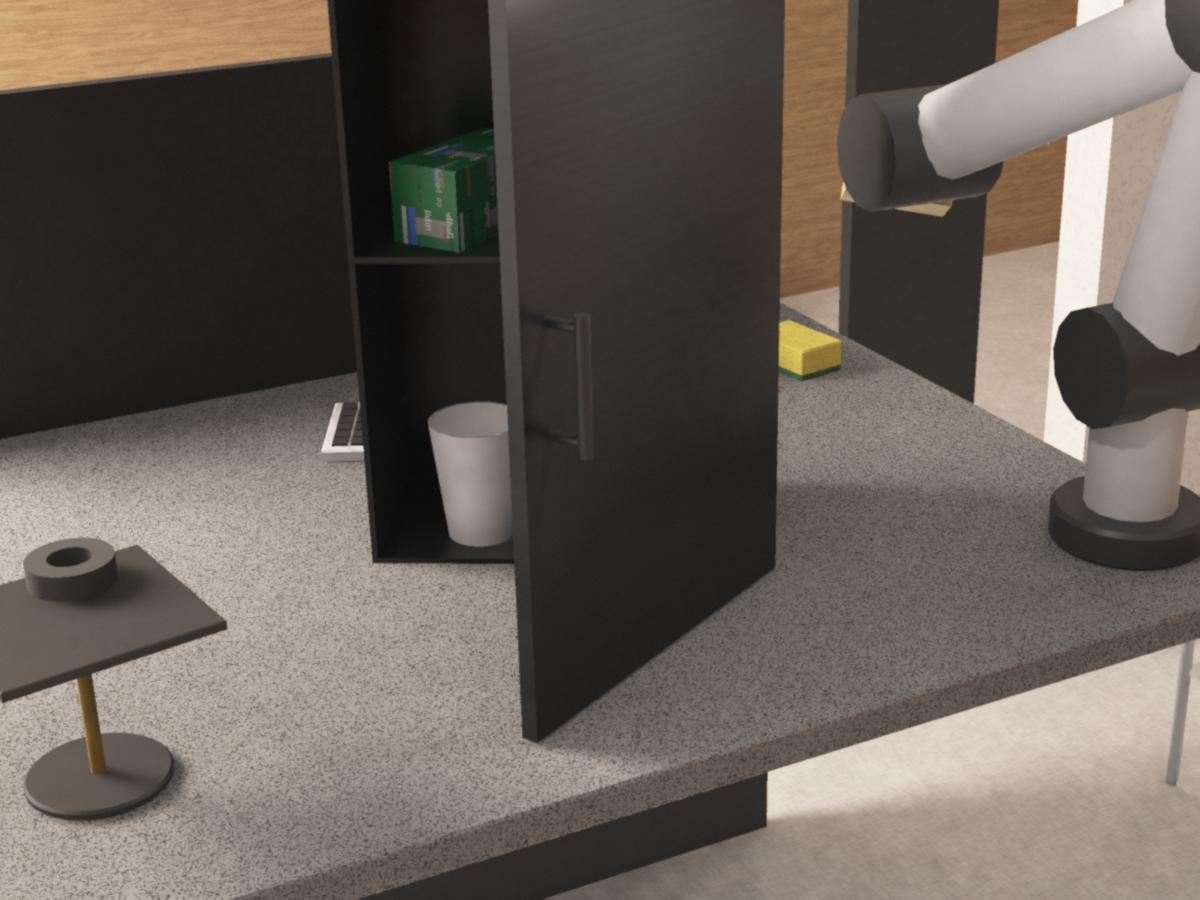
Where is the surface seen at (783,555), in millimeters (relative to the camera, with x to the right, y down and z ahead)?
(162, 93, 1620)

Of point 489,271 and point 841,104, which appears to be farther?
point 841,104

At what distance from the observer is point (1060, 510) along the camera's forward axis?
161.3 centimetres

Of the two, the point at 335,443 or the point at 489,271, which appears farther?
the point at 335,443

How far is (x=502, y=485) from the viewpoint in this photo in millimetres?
1616

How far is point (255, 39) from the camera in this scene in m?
3.853

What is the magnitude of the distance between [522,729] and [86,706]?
1.019 feet

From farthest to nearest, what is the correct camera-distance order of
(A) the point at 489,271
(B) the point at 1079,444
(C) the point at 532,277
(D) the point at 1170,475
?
(B) the point at 1079,444, (A) the point at 489,271, (D) the point at 1170,475, (C) the point at 532,277

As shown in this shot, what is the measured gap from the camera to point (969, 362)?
3337mm

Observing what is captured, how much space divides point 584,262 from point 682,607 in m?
0.343

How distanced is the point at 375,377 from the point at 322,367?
1.480ft

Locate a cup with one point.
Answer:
(474, 471)

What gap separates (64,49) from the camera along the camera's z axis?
3.673 metres

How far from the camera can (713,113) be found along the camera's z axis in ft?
4.438

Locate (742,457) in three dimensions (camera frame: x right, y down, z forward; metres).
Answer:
(0.117, 0.006, 1.502)

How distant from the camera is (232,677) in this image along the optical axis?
1.446m

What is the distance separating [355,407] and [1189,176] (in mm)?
889

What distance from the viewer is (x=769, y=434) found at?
153.2 cm
